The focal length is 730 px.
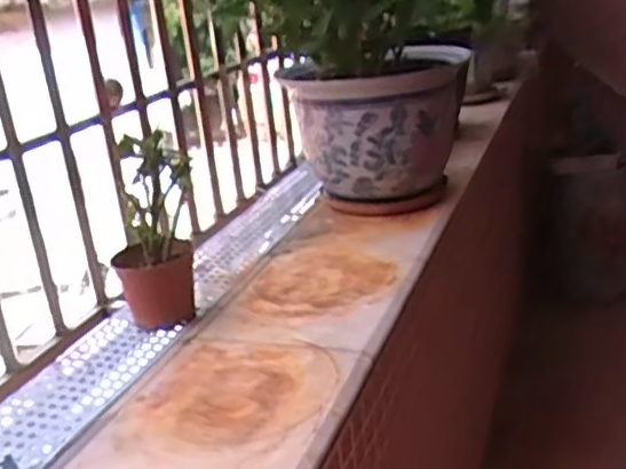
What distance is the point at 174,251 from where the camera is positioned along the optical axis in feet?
4.02

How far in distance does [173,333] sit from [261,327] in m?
0.14

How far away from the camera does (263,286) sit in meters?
1.31

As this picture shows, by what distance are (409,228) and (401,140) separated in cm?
19.6

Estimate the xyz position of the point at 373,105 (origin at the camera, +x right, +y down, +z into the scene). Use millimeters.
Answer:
(132, -281, 1598)

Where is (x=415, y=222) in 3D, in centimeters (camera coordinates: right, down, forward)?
(23.6, -2.7, 167.4)

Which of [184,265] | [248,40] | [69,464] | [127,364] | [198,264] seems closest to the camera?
[69,464]

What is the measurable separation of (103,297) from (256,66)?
38.15 inches

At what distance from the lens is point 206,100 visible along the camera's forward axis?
5.570ft

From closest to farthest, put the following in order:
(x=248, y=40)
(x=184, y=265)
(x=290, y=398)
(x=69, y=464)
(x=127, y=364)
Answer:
(x=69, y=464)
(x=290, y=398)
(x=127, y=364)
(x=184, y=265)
(x=248, y=40)

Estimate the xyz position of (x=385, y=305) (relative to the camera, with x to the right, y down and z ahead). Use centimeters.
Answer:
(11.6, 11.5, 117.3)

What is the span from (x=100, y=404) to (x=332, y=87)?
2.906ft

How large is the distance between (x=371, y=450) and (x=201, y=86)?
2.962 ft

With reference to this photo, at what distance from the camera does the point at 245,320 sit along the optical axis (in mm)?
1187

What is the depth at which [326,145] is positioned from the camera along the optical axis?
164.5 centimetres

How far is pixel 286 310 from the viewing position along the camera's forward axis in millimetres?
1206

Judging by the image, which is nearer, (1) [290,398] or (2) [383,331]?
(1) [290,398]

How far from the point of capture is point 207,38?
1.61 meters

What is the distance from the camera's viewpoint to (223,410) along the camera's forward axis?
3.080 feet

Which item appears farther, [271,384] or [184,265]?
[184,265]

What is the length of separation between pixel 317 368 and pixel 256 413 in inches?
5.11

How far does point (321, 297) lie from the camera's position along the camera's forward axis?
124.2 centimetres

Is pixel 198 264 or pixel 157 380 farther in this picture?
pixel 198 264
